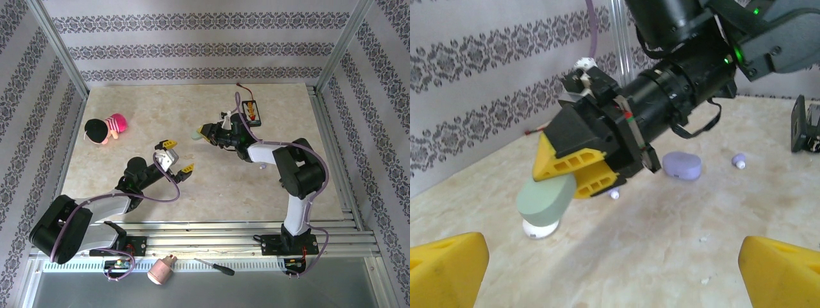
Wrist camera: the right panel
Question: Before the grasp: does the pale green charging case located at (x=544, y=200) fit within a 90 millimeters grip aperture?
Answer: Yes.

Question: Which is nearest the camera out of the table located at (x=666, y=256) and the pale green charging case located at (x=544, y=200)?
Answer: The pale green charging case.

